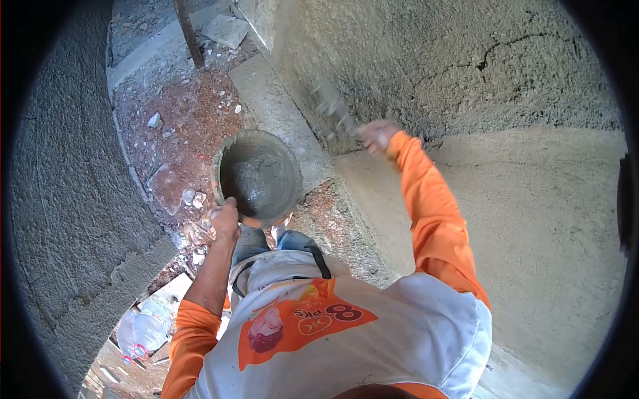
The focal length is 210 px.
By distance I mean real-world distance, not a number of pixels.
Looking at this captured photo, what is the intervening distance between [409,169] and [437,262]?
20.4 cm

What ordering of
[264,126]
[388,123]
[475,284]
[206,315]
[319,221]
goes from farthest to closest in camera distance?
[319,221] → [264,126] → [388,123] → [206,315] → [475,284]

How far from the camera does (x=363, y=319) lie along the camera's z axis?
0.221m

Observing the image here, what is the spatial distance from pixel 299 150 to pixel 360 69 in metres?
0.737

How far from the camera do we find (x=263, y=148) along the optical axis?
559 millimetres

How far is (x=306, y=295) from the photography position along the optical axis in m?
0.296

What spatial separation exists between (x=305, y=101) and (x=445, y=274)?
1.044 meters

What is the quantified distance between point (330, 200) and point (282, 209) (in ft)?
2.528

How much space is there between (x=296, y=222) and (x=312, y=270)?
34.11 inches

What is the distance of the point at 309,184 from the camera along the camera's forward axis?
1.237 meters

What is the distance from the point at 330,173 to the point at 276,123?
453 mm

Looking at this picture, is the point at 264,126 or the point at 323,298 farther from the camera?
the point at 264,126

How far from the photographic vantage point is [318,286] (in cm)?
33.3

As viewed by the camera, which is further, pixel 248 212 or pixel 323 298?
pixel 248 212

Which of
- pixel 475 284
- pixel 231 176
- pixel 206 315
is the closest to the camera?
pixel 475 284

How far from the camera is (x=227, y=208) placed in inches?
14.99

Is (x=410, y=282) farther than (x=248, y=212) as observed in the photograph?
No

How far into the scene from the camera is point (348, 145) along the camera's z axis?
0.892 m

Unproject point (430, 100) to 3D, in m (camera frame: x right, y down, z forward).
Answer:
(0.252, -0.245, 0.382)

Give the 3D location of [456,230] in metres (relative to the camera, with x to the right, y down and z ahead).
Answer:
(0.234, 0.044, 0.300)

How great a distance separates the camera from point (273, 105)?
109.0cm

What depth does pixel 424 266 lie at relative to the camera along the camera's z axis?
0.310 meters

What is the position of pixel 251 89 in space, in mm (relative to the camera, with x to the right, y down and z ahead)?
(-427, -695, 1035)
